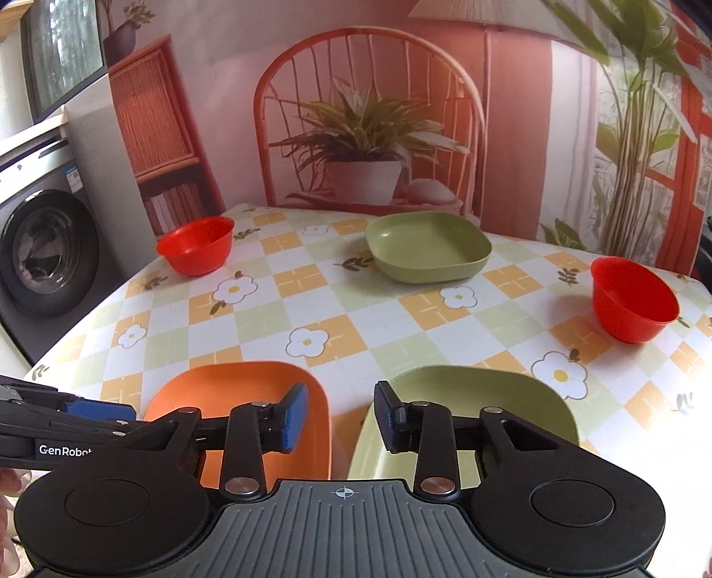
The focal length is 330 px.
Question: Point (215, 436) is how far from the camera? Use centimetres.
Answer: 8.3 centimetres

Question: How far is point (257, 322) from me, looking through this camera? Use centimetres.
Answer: 34.4 centimetres

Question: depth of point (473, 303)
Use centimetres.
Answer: 32.9 centimetres

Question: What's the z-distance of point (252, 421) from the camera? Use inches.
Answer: 3.3 inches

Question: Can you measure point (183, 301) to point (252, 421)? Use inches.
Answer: 14.0 inches

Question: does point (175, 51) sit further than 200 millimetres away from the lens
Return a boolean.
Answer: true

